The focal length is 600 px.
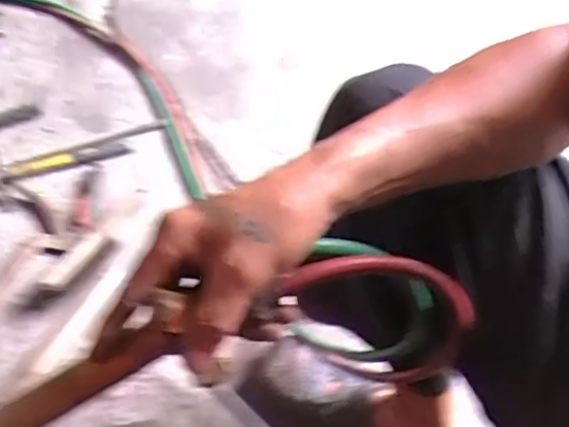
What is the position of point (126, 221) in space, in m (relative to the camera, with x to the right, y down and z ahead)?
(-0.249, 0.012, 0.934)

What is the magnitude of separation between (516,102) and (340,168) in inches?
5.61

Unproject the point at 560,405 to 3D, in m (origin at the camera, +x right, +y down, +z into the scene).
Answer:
(0.202, 0.142, 0.463)

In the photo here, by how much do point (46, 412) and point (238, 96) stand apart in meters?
0.859

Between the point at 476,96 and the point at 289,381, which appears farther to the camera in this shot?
the point at 289,381

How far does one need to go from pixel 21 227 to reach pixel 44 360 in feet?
0.725

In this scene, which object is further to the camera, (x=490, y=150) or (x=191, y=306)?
(x=490, y=150)

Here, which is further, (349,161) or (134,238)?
(134,238)

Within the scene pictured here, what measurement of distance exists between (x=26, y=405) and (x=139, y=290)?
10.5cm

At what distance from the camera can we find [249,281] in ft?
1.073

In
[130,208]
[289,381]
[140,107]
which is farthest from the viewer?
[140,107]

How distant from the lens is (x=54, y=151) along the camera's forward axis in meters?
0.990

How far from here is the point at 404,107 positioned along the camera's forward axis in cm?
40.2

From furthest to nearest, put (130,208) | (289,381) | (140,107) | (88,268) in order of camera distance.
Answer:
1. (140,107)
2. (130,208)
3. (88,268)
4. (289,381)

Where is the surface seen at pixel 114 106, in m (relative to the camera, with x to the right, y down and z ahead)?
(-0.307, -0.193, 1.068)

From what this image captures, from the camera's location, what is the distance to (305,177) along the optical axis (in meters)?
0.346

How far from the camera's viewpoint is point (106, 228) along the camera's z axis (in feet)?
2.987

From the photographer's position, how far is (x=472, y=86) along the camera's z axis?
41.2cm

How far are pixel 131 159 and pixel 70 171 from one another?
10.1cm

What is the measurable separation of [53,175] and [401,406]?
0.637 metres

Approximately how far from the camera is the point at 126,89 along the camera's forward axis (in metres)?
1.084

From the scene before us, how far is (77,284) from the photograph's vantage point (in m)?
0.847

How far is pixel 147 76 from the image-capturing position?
1116mm
